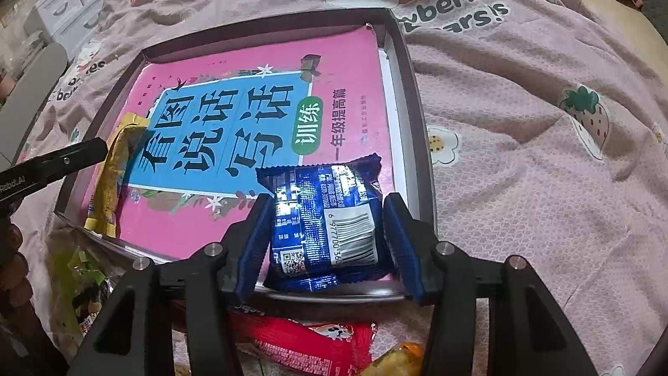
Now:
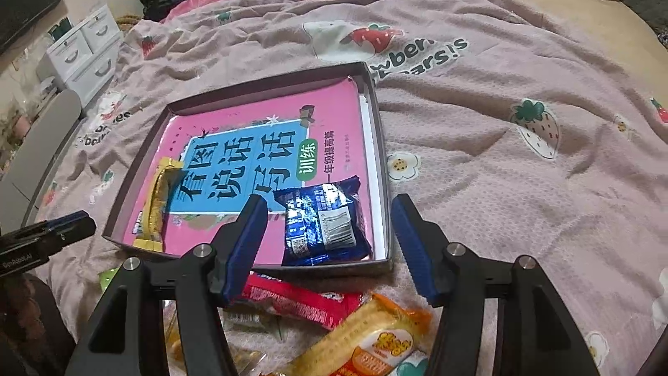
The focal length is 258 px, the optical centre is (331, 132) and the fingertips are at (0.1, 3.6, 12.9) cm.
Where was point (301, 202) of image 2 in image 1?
[298, 191]
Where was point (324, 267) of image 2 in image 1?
[334, 301]
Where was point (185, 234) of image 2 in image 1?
[143, 215]
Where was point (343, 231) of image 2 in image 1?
[362, 245]
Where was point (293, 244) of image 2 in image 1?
[282, 259]
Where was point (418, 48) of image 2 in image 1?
[454, 4]
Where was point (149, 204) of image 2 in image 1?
[102, 173]
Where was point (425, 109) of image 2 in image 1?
[464, 75]
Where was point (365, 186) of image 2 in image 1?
[389, 171]
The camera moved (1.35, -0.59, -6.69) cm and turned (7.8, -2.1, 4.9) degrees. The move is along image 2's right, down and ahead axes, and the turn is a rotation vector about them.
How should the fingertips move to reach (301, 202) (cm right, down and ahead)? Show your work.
Match in image 1: (298, 191)
Lens distortion: small
Without the rotation = (298, 191) rotated by (-7.8, 2.1, -4.9) degrees = (313, 231)
Disparity in y = 231 - 202 = 29 px
Pixels from centre = 231 - 132 = 99 px
Depth = (focal length * move down - pixels from centre * move ahead) / disparity = (258 * (-0.59) - 99 * (-6.69)) / 29 = (-152.22 - (-662.31)) / 29 = 510.09 / 29 = 17.6 cm
Right of the camera = (x - centre x) * depth / focal length = (301 - 331) * 17.6 / 258 = -2.0 cm
Down from the camera = (y - centre y) * depth / focal length = (202 - 132) * 17.6 / 258 = 4.8 cm
From the fingertips = (right, down, depth) - fingertips = (-2.0, 4.8, 17.6) - (0.1, 3.6, 12.9) = (-2.1, 1.2, 4.7) cm
If I closed now, would that point be between the fingertips? no
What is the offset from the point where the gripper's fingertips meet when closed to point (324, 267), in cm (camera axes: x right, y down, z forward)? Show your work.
Match in image 1: (334, 301)
Lens distortion: significant, but it mostly cancels in the depth
Without the rotation = (334, 301) rotated by (-7.8, 2.1, -4.9) degrees = (362, 355)
Disparity in y = 355 - 267 = 88 px
Pixels from centre = 355 - 132 = 223 px
Depth = (focal length * move down - pixels from centre * move ahead) / disparity = (258 * (-0.59) - 223 * (-6.69)) / 88 = (-152.22 - (-1491.87)) / 88 = 1339.65 / 88 = 15.2 cm
Right of the camera ~ -0.4 cm
Down from the camera ~ 8.8 cm
From the fingertips = (right, down, depth) - fingertips = (-0.4, 8.8, 15.2) - (0.1, 3.6, 12.9) = (-0.5, 5.2, 2.3) cm
If I closed now, would that point be between the fingertips? no
